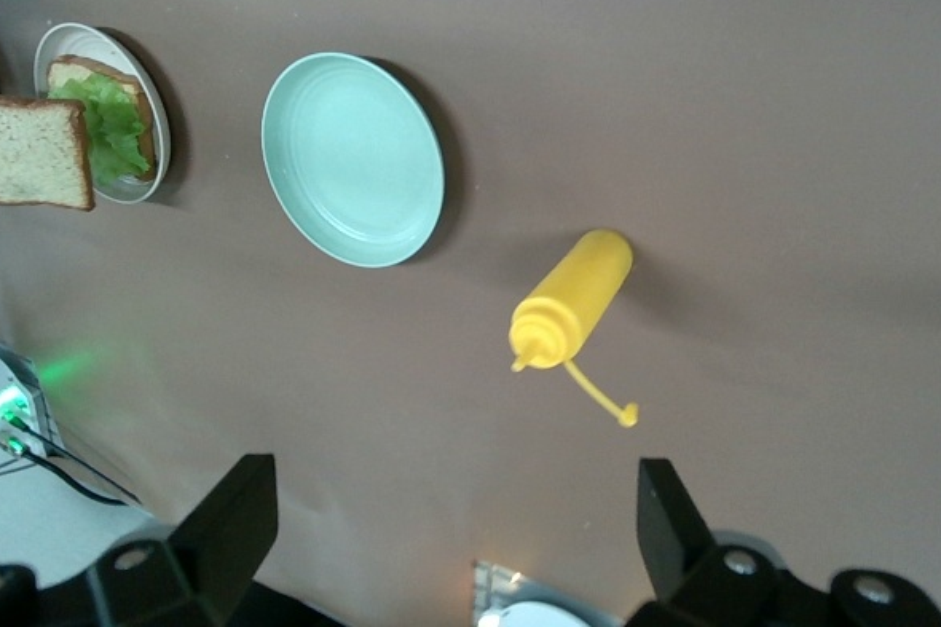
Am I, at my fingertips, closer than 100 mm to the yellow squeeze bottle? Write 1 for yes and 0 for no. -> 0
